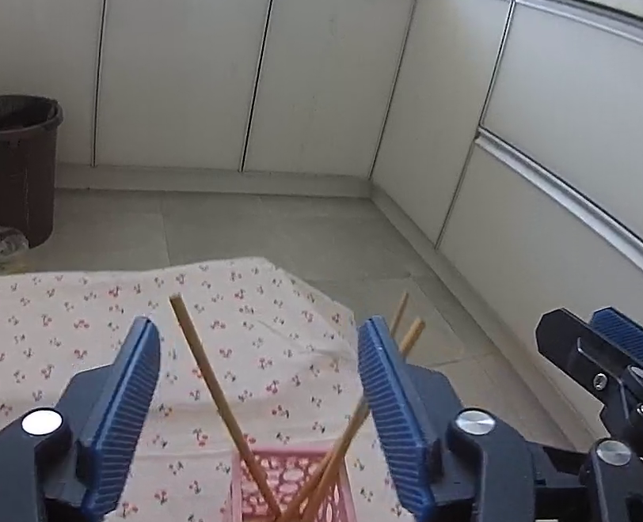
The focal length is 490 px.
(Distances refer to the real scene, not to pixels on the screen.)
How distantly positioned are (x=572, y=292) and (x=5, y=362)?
878 millimetres

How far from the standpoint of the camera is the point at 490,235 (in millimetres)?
1023

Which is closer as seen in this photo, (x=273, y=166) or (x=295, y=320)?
(x=295, y=320)

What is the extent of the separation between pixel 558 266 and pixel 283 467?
71.7cm

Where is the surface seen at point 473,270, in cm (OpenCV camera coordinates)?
(34.7, 2.5, 108.3)

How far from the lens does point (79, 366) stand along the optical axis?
16.99 inches

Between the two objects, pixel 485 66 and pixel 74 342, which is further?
pixel 485 66

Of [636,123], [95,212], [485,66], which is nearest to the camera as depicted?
[636,123]

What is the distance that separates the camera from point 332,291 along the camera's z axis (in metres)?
1.12

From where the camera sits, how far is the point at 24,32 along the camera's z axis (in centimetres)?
88.4

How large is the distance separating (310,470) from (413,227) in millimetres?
1078

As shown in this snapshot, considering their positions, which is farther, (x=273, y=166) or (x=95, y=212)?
(x=273, y=166)

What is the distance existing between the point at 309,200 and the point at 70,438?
4.613 feet

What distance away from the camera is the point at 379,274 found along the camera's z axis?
1.22 meters

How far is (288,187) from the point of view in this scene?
4.651ft

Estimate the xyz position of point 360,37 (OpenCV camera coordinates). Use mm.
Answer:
(116, -591, 1206)

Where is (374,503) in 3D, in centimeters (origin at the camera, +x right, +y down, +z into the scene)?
(5.2, 21.9, 40.1)

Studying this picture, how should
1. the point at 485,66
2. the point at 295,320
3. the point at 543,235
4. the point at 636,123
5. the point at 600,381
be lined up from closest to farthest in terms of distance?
the point at 600,381 → the point at 295,320 → the point at 636,123 → the point at 543,235 → the point at 485,66

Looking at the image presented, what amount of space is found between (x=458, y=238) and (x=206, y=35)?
0.77 meters

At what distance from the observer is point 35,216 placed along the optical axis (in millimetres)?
916

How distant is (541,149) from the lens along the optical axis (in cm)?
86.9

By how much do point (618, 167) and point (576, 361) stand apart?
72.0cm

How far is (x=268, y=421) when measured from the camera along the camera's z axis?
1.473ft
